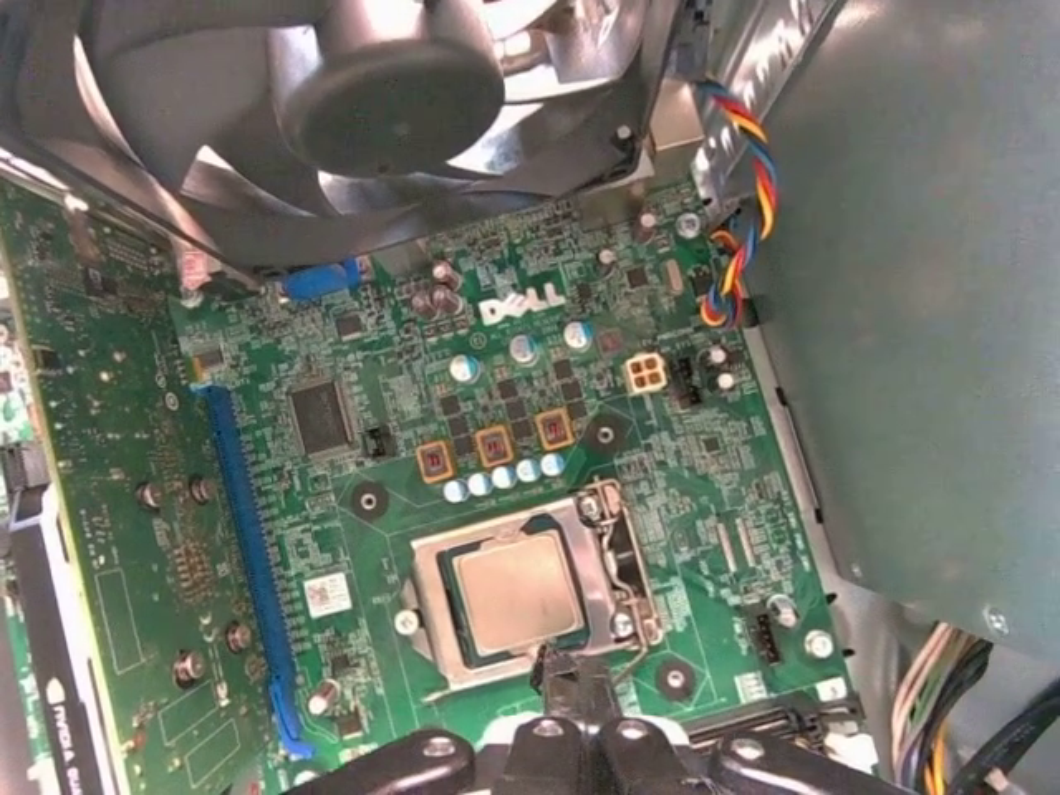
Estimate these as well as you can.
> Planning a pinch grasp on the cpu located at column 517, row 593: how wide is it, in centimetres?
It measures about 3.3 cm.
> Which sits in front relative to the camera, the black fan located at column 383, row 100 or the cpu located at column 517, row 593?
It's the black fan.
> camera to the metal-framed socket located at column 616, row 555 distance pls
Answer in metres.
Depth: 0.196 m.
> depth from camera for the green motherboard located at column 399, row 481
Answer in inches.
It's about 8.0 in away.
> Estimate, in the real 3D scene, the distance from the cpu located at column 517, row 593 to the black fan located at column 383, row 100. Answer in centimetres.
Looks like 14.0 cm.
